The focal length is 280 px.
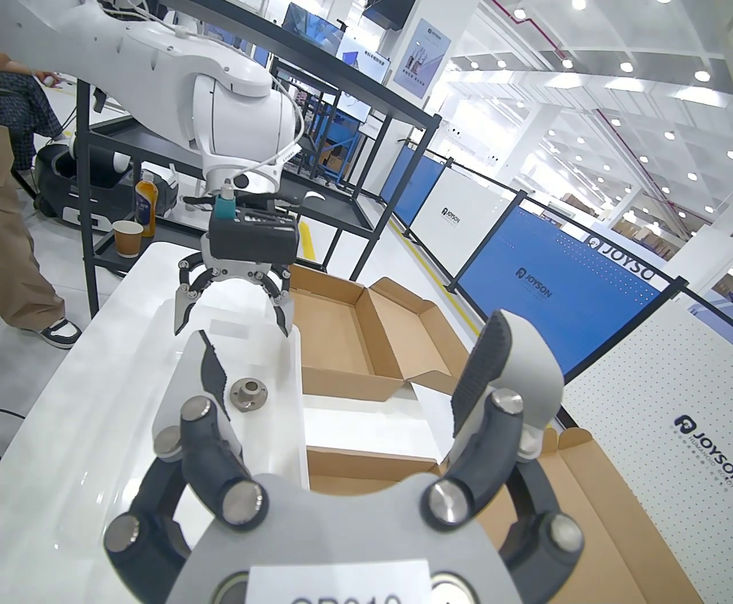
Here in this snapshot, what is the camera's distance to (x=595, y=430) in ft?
5.024

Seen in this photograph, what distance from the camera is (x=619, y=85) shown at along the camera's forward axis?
3.106m

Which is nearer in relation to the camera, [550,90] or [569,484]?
[569,484]

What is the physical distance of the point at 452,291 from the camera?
2620 mm

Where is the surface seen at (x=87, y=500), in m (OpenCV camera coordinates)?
(-0.260, 0.197, 0.233)

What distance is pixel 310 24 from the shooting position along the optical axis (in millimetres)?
2212

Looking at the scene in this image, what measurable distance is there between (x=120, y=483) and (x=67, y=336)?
3.244 feet

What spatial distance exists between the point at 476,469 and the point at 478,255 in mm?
2749

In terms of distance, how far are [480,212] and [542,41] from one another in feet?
9.834

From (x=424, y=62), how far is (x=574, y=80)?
2.804m

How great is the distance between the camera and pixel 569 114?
14.192 feet

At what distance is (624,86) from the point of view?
3065 mm

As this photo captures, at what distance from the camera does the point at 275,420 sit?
381 mm

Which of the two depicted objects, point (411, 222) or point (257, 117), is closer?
point (257, 117)

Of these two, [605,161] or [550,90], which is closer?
[550,90]

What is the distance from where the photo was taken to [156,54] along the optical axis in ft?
0.841

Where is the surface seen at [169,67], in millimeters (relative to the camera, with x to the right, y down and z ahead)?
(-198, -231, 262)

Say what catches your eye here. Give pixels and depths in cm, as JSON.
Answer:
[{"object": "paper cup", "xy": [128, 237], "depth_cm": 69.5}, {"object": "bushing", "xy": [247, 394], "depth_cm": 38.4}]
